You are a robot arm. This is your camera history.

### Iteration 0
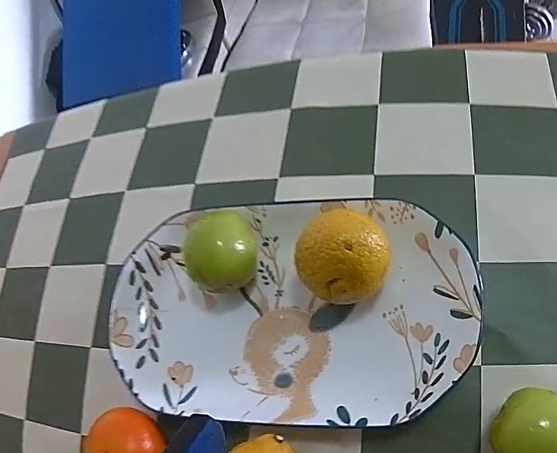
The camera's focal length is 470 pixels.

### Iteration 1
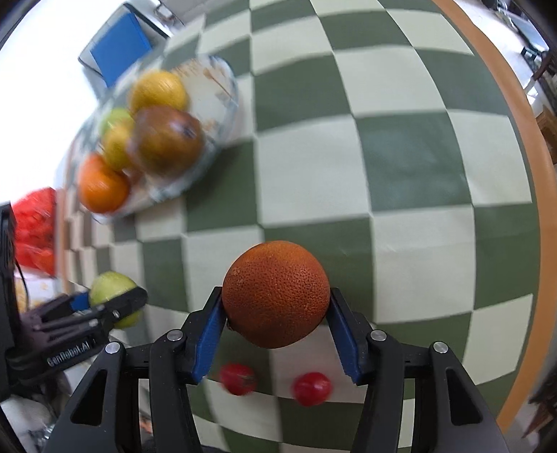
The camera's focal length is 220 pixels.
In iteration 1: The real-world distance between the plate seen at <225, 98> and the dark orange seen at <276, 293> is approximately 160 mm.
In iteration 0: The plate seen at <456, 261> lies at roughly 286 mm from the camera.
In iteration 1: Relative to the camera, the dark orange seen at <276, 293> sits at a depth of 92 mm.
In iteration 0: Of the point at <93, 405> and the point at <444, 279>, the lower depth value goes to the point at <444, 279>.
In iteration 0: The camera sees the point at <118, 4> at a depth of 869 mm.
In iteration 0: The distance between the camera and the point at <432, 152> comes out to 355 mm.
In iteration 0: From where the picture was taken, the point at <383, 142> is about 372 mm away.
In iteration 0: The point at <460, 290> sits 280 mm from the camera.
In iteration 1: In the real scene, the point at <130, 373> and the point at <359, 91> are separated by 214 mm, point to point.
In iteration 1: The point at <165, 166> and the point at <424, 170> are 184 mm apart.
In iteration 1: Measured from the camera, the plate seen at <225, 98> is 162 mm away.
